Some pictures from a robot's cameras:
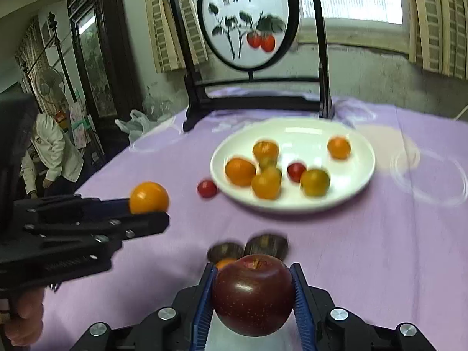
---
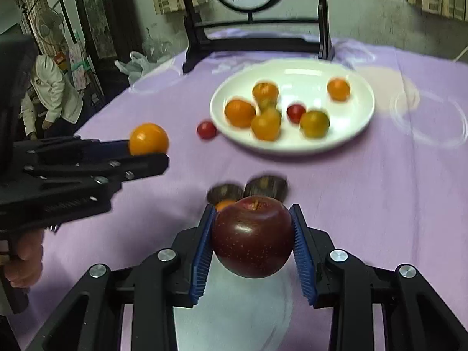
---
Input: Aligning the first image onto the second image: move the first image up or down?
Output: up
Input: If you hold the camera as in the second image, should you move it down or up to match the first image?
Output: up
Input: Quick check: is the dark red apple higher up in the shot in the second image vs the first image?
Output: yes
